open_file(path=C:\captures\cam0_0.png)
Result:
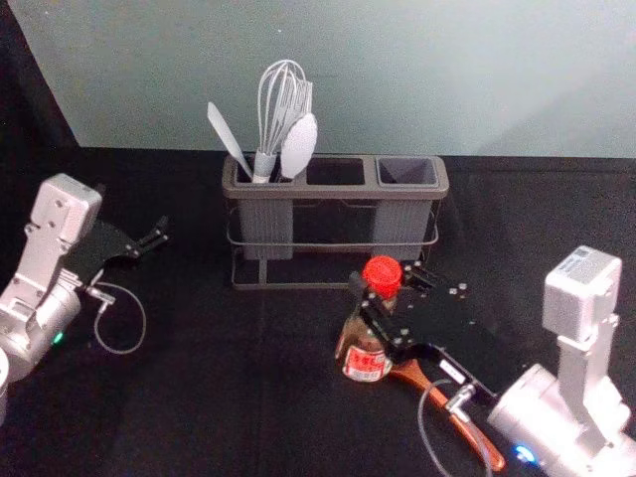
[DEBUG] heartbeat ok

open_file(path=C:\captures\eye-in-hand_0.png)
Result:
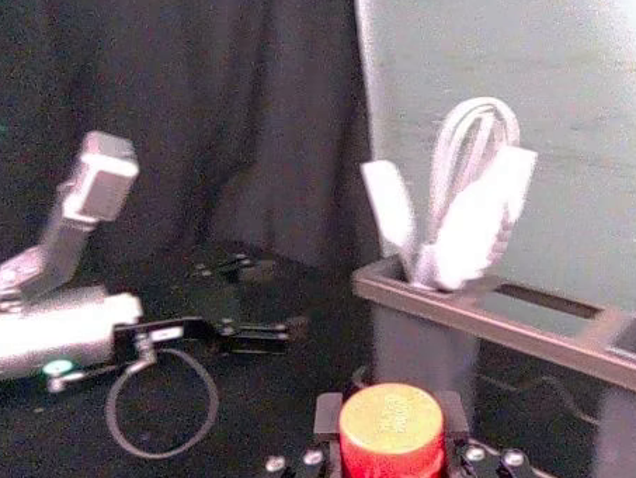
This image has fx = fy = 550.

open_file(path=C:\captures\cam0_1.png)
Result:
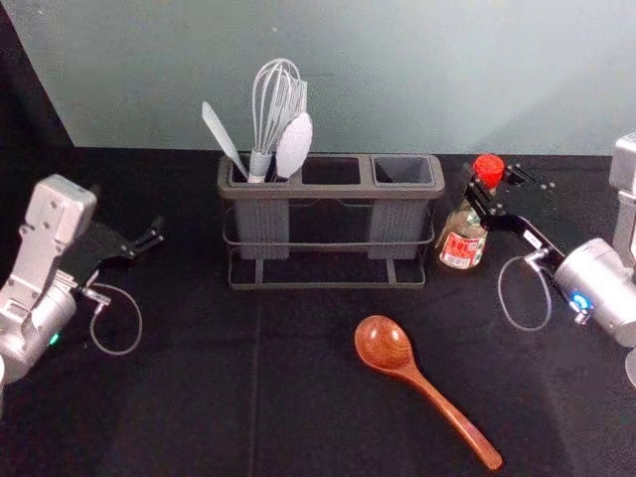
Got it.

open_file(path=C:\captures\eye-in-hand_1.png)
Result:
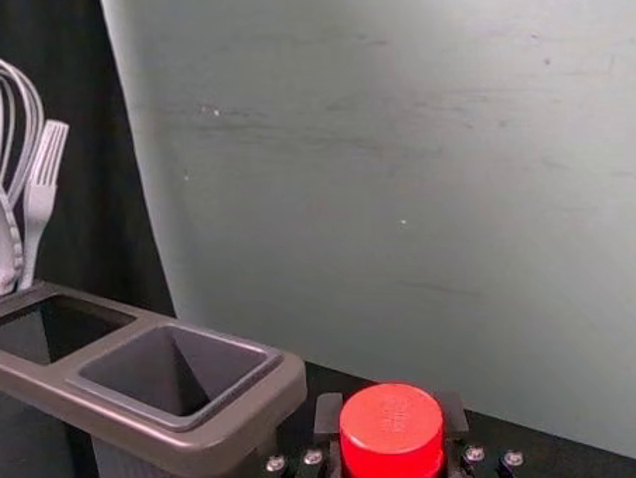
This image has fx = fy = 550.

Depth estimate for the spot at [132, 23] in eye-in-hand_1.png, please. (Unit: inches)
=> 36.0 in, roughly.
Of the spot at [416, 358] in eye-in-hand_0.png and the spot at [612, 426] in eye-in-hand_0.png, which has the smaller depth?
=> Pretty sure it's the spot at [612, 426] in eye-in-hand_0.png.
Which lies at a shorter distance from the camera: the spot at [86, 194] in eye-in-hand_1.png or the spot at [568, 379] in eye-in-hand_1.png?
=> It looks like the spot at [568, 379] in eye-in-hand_1.png is nearer.
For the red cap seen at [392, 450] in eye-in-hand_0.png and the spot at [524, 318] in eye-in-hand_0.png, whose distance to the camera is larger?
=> Farther: the spot at [524, 318] in eye-in-hand_0.png
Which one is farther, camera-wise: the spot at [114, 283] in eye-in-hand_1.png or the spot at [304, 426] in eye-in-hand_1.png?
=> I think the spot at [114, 283] in eye-in-hand_1.png.
